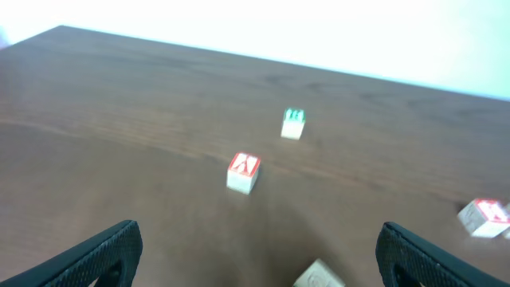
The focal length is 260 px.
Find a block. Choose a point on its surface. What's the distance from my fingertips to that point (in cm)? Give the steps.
Where the fingertips would meet: at (254, 235), depth ≈ 9.5 cm
Block: at (243, 167), depth ≈ 29.6 cm
Ahead = object depth - fingertip depth = 29.6 - 9.5 = 20.1 cm
Right of the fingertips ≈ -1.4 cm
Down from the fingertips ≈ -0.7 cm
Straight-line distance = √(ahead² + right² + down²) = √(20.1² + (-1.4)² + (-0.7)²) = 20.2 cm
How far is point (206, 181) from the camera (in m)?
0.31
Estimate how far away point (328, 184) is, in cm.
33.4
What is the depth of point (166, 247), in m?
0.25
